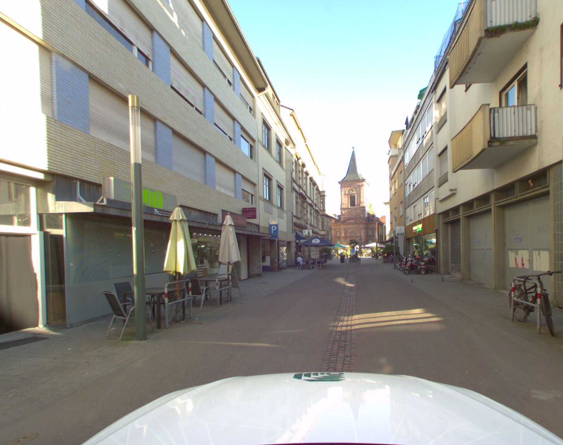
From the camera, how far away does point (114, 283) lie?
835cm

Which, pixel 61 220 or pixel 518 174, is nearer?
pixel 61 220

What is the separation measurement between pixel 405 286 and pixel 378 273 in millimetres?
7145

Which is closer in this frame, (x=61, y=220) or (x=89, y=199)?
(x=61, y=220)

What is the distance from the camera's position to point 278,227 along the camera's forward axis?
2299 cm

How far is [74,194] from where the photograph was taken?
756 cm

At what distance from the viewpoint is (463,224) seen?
14.3 metres

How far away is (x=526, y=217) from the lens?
9364mm

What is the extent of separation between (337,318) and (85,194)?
657 centimetres

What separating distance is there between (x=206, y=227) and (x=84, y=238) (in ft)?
14.5

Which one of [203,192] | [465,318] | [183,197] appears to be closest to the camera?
[465,318]

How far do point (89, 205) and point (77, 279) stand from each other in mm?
1691

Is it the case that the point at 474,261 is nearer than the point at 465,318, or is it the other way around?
the point at 465,318

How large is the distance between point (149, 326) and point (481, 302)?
860cm

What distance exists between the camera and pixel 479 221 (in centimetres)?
1320

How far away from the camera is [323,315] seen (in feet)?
24.0

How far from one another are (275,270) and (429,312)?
59.9 feet

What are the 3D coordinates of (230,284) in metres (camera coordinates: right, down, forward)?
(-1.78, 2.21, 11.16)

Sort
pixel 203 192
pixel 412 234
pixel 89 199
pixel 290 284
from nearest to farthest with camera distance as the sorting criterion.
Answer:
pixel 89 199 → pixel 203 192 → pixel 290 284 → pixel 412 234

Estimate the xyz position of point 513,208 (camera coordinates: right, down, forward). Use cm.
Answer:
(823, -50, 1020)

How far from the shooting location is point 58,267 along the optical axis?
23.6ft

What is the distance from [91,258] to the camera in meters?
7.71

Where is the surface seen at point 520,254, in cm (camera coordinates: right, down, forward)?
(817, 106, 963)
